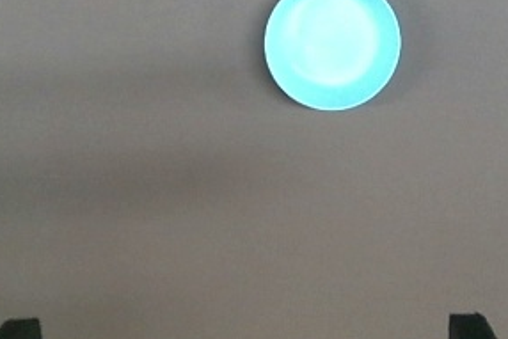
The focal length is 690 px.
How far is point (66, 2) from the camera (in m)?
0.633
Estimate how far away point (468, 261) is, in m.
0.683
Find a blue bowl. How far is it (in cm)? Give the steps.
Position in the image: (333, 39)
Edges: (265, 42), (400, 42)
Span in the image = 400 - 265 = 135 px
Real span ~ 12.2 cm
Distance = focal length * real span / span in the image = 690 * 12.2 / 135 = 62.4 cm
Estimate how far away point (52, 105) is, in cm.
65.0
